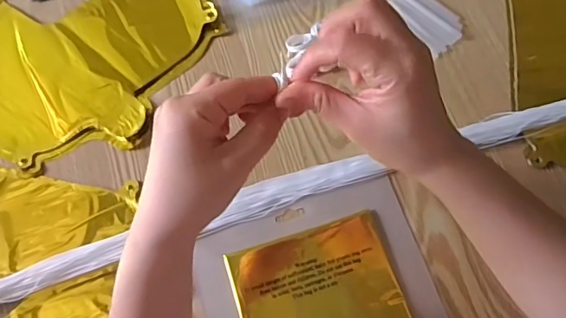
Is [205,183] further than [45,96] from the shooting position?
No

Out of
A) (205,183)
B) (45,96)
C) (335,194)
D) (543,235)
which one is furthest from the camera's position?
(45,96)

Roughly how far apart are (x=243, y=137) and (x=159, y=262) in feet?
0.28

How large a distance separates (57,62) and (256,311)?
32.8cm

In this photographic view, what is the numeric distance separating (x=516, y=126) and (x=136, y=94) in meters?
0.36

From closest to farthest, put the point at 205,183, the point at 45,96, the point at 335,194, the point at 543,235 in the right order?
the point at 205,183 < the point at 543,235 < the point at 335,194 < the point at 45,96

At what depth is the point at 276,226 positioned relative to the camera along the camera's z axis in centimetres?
44.9

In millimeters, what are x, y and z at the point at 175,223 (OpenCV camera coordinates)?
(-60, 36, 278)

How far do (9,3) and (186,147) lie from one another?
0.41 meters

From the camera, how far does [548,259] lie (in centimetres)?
32.3

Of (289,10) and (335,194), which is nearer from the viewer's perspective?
(335,194)

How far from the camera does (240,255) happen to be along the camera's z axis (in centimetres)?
43.9

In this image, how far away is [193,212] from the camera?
0.28 m

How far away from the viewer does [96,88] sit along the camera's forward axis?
0.51 metres

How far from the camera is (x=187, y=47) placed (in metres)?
0.52

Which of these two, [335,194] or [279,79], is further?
[335,194]

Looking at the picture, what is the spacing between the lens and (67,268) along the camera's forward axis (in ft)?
1.43

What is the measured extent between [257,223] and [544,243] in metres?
0.23

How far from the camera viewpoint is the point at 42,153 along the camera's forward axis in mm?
493

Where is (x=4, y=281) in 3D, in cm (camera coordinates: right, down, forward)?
(-24.2, 10.8, 43.4)

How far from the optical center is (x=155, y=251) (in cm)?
27.8

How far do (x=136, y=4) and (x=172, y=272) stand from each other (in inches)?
13.78

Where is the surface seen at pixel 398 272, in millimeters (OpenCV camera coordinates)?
(101, 100, 424)
